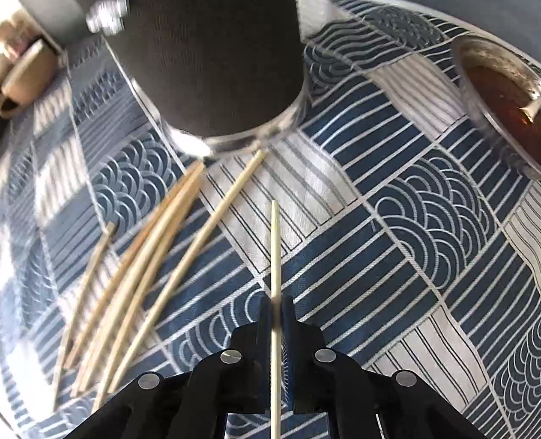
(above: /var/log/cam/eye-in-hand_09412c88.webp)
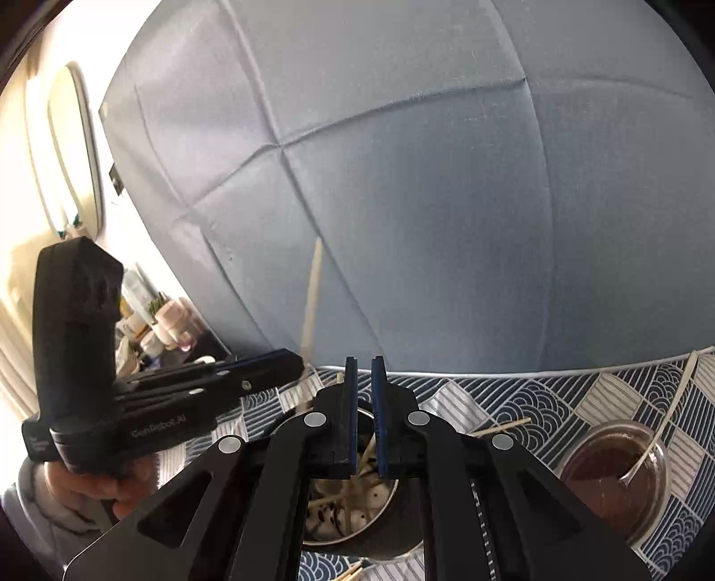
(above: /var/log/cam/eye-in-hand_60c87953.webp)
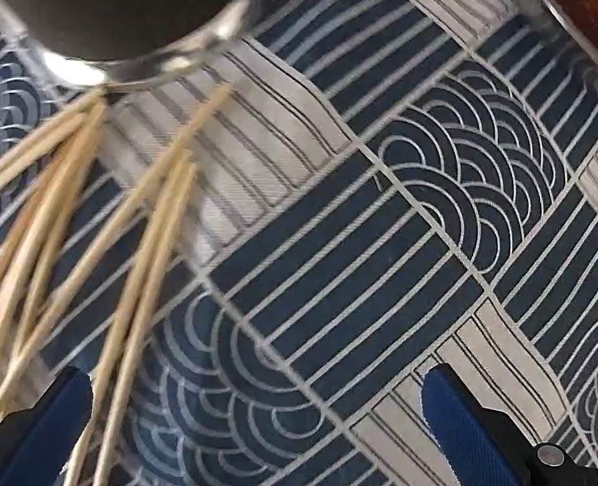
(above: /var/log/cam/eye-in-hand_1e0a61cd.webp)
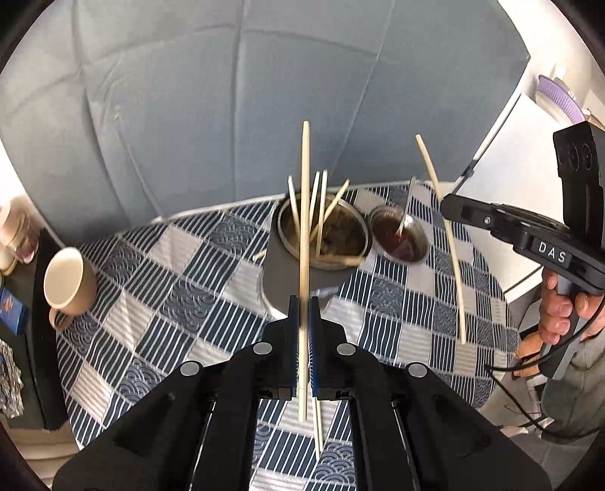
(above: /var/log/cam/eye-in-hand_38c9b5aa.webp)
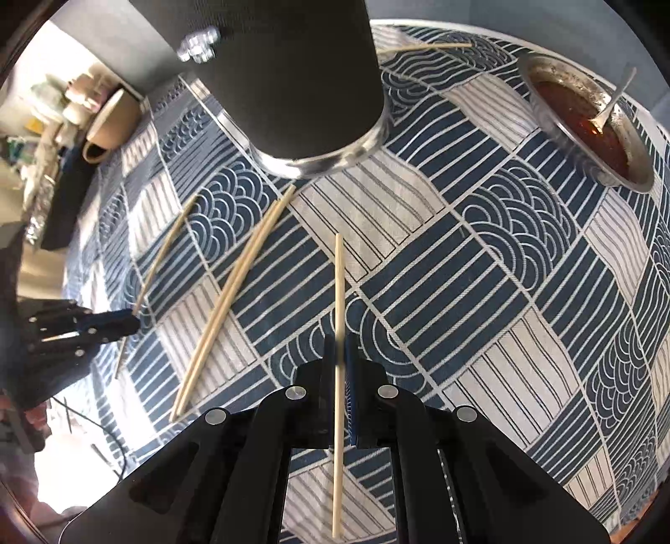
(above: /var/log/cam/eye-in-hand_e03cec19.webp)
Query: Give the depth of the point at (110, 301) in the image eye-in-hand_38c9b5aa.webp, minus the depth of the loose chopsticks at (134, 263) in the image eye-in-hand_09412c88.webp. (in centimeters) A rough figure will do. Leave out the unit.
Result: 12
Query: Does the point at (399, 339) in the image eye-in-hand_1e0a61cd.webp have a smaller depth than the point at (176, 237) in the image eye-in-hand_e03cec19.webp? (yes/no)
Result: Yes
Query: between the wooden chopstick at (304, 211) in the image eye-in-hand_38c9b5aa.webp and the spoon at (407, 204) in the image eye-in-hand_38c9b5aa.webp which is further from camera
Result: spoon
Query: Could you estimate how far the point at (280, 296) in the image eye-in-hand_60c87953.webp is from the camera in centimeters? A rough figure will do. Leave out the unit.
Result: 35
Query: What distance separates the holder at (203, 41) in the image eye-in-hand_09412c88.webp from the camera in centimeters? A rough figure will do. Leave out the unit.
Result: 9
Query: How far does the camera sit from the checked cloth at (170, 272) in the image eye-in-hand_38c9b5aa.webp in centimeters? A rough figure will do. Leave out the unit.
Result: 33
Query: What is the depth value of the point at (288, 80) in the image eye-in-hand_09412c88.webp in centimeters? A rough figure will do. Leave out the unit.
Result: 14
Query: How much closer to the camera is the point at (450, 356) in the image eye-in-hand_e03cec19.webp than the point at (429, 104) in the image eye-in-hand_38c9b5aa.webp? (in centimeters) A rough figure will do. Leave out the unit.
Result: 24
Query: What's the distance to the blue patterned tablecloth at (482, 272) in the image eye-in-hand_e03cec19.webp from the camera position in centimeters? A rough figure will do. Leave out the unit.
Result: 13
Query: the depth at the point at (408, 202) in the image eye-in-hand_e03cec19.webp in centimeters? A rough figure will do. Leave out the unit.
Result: 15
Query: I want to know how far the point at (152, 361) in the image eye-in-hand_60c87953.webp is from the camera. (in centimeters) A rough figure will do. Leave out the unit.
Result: 50
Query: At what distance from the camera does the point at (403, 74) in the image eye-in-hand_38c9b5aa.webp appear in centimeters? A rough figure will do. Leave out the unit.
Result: 29
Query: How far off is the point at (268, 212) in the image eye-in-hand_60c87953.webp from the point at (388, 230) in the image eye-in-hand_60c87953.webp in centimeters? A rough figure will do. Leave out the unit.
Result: 13
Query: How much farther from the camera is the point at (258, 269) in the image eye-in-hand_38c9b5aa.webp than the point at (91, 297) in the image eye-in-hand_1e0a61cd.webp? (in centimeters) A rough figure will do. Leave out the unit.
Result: 24
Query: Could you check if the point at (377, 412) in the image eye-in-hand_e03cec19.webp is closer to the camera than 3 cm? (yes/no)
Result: No
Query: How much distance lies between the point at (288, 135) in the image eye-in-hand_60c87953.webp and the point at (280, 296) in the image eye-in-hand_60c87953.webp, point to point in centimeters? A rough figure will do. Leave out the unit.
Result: 21
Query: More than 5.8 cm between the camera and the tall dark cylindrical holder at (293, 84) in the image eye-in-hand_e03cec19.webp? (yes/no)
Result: Yes
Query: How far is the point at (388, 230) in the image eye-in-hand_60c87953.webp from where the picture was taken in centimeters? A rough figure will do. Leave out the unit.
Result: 23
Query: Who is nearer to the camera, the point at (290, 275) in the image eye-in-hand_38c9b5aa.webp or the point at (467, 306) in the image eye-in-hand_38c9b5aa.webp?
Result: point at (290, 275) in the image eye-in-hand_38c9b5aa.webp
